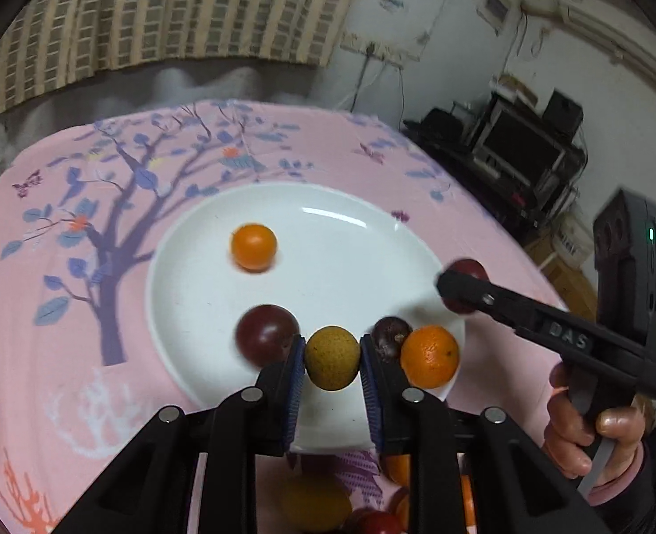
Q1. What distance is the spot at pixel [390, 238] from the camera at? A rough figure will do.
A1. ~29 cm

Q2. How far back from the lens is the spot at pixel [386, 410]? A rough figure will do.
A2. ~7 cm

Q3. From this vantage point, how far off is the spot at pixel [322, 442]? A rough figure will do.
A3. ~13 cm

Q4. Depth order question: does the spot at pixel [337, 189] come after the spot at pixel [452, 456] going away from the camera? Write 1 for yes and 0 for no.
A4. 1

